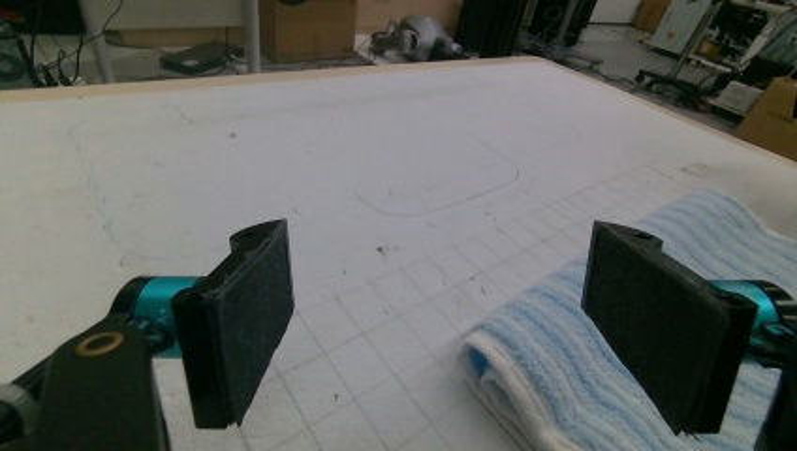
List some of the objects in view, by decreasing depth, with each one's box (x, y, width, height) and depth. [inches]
gray machine: [370, 15, 96, 47]; 94.4 in
brown cardboard box: [259, 0, 98, 62]; 87.0 in
black flat device: [160, 41, 84, 34]; 79.3 in
blue striped towel: [459, 192, 338, 259]; 6.5 in

